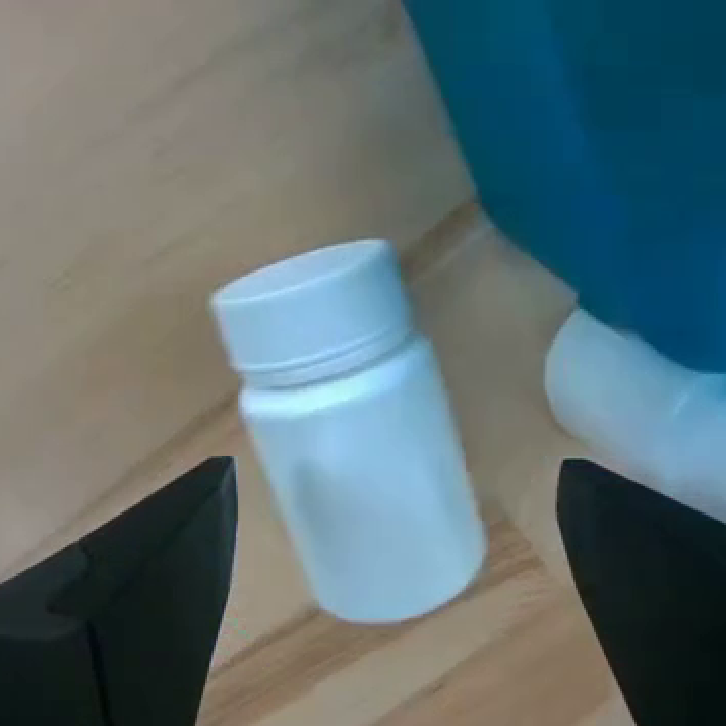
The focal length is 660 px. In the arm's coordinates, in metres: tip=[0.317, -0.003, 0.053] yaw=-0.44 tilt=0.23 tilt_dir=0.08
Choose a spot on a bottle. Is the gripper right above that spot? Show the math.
Bottle: at (346, 417)
Where the gripper would land: (393, 478)
Error right in the image ≈ -0.008 m
Error up in the image ≈ 0.012 m
Image right, in the arm's axes = (cos(yaw), sin(yaw)) = (cos(-0.44), sin(-0.44)) = (0.905, -0.426)
Image up, in the arm's axes = (-sin(yaw), cos(yaw)) = (0.426, 0.905)
Move = error right × image right + error up × image up = -0.008 × (0.905, -0.426) + 0.012 × (0.426, 0.905) = (-0.002, 0.014) m
Target = tip + move = (0.317, -0.003) + (-0.002, 0.014) = (0.315, 0.011) m
Distance to move = √((-0.002)² + 0.014²) = 0.014 m
Lined up (within 0.02 m)? 0.014 < 0.02, so yes
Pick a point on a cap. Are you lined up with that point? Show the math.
Cap: at (316, 314)
Where the gripper would land: (393, 478)
Error right in the image ≈ -0.012 m
Error up in the image ≈ 0.028 m
Image right, in the arm's axes = (cos(yaw), sin(yaw)) = (cos(-0.44), sin(-0.44)) = (0.905, -0.426)
Image up, in the arm's axes = (-sin(yaw), cos(yaw)) = (0.426, 0.905)
Move = error right × image right + error up × image up = -0.012 × (0.905, -0.426) + 0.028 × (0.426, 0.905) = (0.001, 0.030) m
Target = tip + move = (0.317, -0.003) + (0.001, 0.030) = (0.318, 0.027) m
Distance to move = √(0.001² + 0.030²) = 0.030 m
Lined up (within 0.02 m)? 0.030 ≥ 0.02, so no
